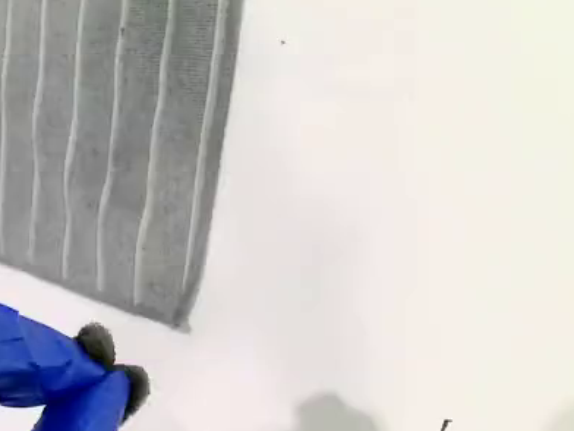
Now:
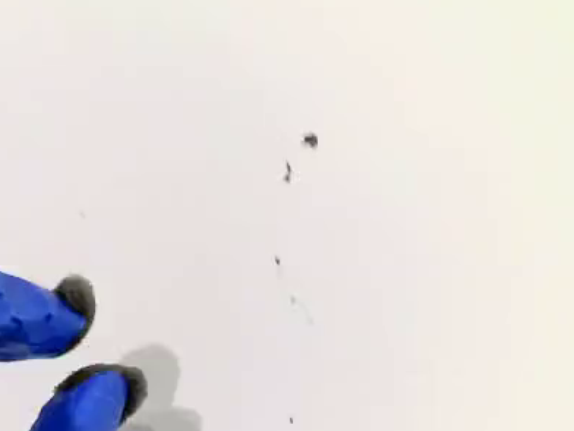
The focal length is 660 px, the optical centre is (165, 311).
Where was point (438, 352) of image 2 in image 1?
out of view
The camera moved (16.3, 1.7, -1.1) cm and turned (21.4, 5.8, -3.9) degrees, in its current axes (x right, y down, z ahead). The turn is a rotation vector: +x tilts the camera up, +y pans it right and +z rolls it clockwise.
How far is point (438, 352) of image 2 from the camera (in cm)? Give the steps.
Match in image 1: out of view, so can't triangulate
Depth ≈ 13.7 cm
